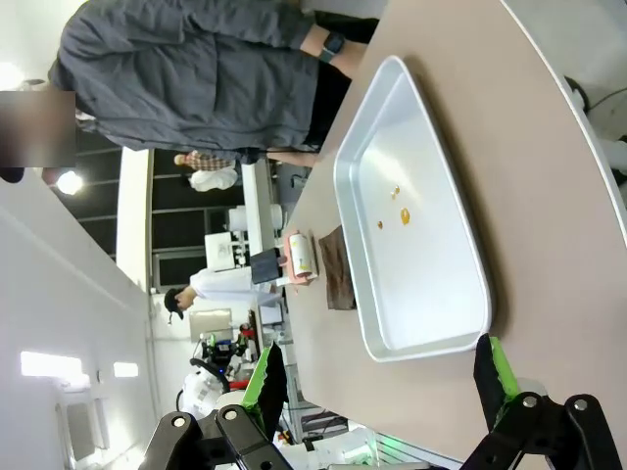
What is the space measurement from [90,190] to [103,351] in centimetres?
349.1

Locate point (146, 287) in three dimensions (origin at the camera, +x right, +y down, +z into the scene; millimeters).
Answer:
(-2788, 715, 5722)

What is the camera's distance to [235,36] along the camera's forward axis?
1.934 ft

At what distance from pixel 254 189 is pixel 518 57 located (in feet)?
7.160

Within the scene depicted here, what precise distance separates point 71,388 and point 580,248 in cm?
335.7

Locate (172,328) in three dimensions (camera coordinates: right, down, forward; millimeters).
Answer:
(-2377, 1452, 5878)

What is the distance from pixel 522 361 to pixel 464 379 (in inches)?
3.79

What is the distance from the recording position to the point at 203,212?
6.749m

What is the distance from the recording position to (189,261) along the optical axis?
6567mm

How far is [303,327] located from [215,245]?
15.819 feet

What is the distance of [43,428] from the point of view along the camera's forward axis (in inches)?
70.68

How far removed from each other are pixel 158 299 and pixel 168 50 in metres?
6.107

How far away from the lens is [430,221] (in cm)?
40.2

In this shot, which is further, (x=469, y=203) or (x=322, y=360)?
(x=322, y=360)

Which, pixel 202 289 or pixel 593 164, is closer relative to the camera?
pixel 593 164

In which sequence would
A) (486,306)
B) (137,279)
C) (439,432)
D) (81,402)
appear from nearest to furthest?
(486,306) → (439,432) → (81,402) → (137,279)

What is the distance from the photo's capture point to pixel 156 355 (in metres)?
5.573

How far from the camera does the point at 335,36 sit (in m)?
0.609

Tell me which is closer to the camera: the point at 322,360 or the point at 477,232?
the point at 477,232

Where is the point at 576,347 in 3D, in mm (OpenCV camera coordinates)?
(201, 76, 207)

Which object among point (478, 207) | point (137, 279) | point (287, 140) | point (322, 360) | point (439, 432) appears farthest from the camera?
point (137, 279)

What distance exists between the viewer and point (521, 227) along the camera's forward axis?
26.3 cm

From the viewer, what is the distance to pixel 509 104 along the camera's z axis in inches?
10.07
